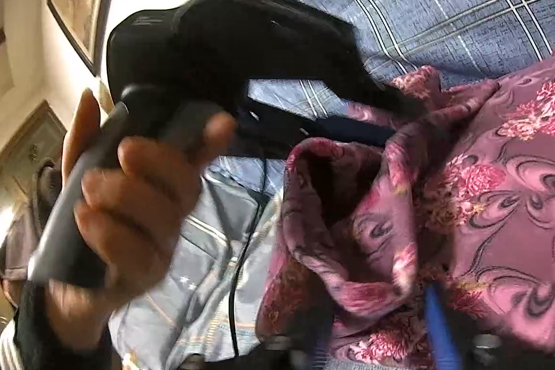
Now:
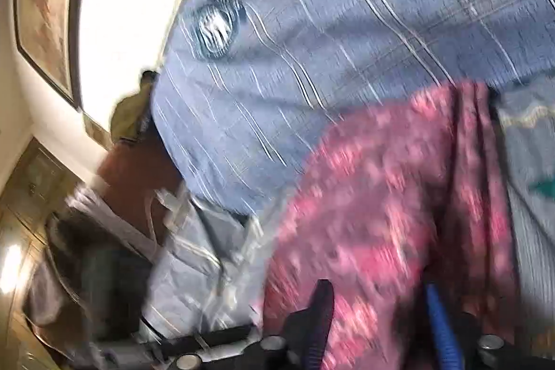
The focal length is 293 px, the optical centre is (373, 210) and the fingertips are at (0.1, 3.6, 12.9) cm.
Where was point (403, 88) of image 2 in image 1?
[497, 44]
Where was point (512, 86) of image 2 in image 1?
out of view
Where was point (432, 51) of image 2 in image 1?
[532, 10]
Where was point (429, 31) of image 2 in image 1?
out of view
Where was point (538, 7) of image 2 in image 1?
out of view
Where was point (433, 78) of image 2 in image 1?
[528, 37]
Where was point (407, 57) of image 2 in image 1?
[505, 12]
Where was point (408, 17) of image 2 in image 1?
out of view
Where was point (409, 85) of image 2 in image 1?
[503, 42]
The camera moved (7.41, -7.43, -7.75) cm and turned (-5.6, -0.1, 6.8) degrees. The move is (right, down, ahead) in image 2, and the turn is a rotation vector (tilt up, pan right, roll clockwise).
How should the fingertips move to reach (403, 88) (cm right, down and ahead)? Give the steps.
Same point in image 1: (497, 44)
Lens distortion: too large to triangulate
Estimated depth ≈ 30.3 cm
Right of the camera ≈ 3.4 cm
Down from the camera ≈ -13.5 cm
Offset = (right, down, depth) - fingertips = (3.4, -13.5, 30.3) - (0.1, 3.6, 12.9) = (3.3, -17.1, 17.4) cm
If I closed now, would that point be between the fingertips? no
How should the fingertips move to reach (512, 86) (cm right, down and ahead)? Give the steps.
Same point in image 1: out of view, so can't triangulate
Estimated depth ≈ 24.6 cm
Right of the camera ≈ 13.6 cm
Down from the camera ≈ -12.2 cm
Offset = (right, down, depth) - fingertips = (13.6, -12.2, 24.6) - (0.1, 3.6, 12.9) = (13.5, -15.8, 11.7) cm
If I closed now, would that point be between the fingertips? no
